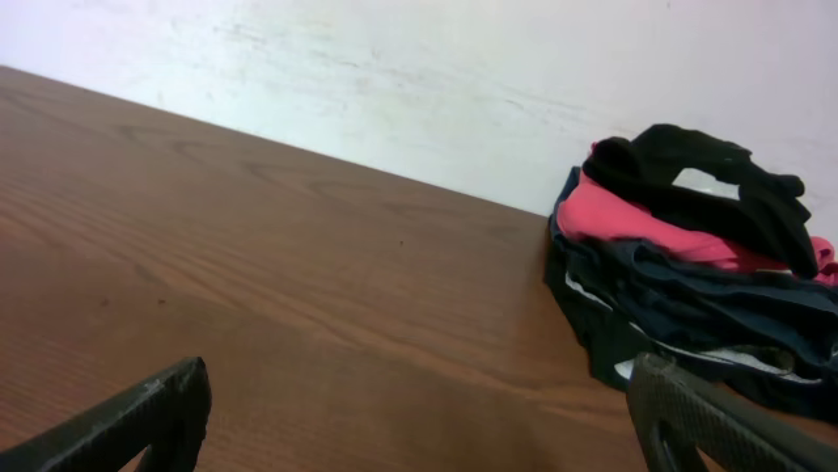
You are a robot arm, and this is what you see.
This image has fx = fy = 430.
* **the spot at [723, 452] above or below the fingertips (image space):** Below.
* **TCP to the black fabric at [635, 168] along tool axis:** 301 millimetres.
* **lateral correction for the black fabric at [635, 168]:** Right.
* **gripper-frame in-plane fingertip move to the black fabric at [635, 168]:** Right 197 millimetres / down 33 millimetres.
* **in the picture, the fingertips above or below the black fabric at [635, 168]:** Below.
